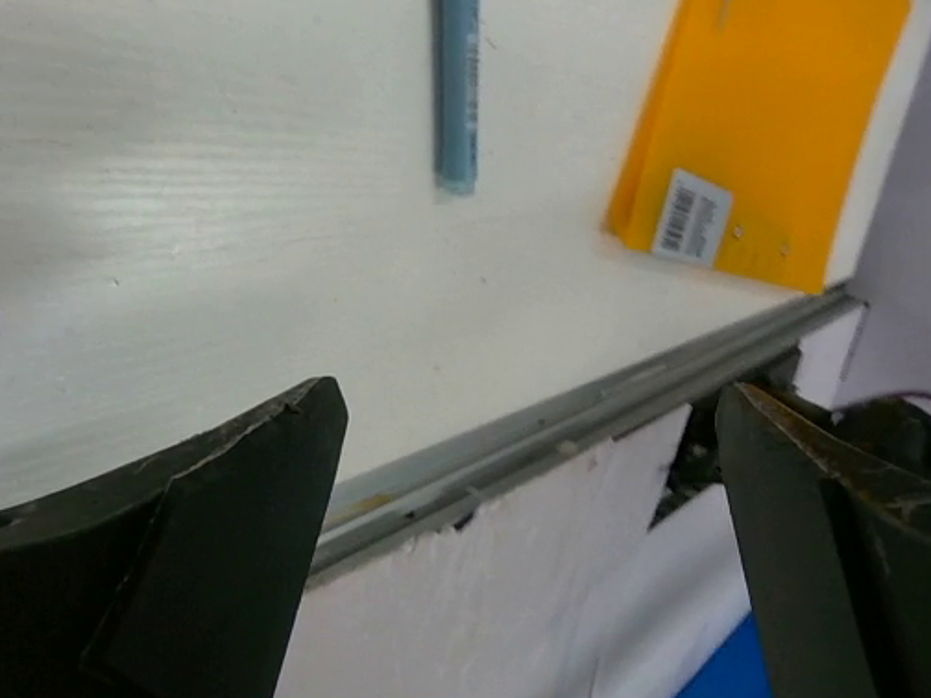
With the camera's leftward direction counted as positive, is the sideways correction the gripper needs to line up with the orange folder positive or negative? negative
Would moving the gripper right in the camera's view bring it closer to the orange folder? yes
